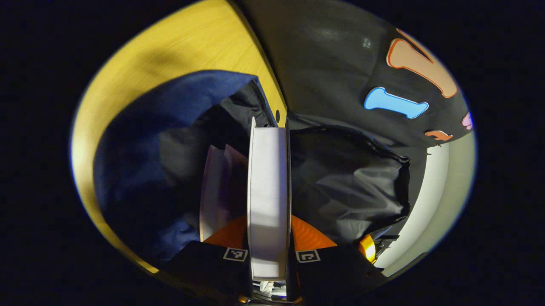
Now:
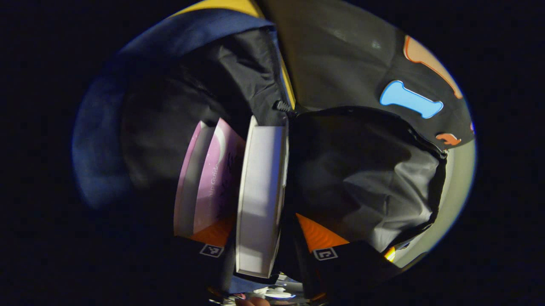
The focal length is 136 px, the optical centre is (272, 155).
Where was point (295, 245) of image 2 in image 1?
on the gripper
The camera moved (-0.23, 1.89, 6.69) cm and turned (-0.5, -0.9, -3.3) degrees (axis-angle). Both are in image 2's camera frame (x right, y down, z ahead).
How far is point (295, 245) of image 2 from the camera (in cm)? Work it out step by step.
Same point in image 1: it moves with the camera, so can't triangulate
Depth by eye ≈ 7.9 cm
